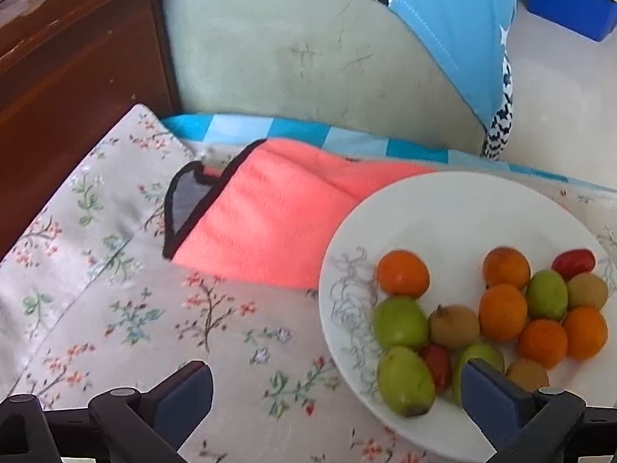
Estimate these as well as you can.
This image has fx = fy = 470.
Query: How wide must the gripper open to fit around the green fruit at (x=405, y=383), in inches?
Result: 1.1 in
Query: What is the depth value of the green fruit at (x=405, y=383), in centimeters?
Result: 21.6 cm
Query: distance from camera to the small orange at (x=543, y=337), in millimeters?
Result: 240 mm
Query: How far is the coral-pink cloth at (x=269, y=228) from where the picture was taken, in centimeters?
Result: 30.1 cm
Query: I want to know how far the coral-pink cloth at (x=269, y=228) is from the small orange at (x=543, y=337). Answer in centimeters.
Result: 18.2 cm
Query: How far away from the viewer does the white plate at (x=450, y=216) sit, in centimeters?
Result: 31.7 cm
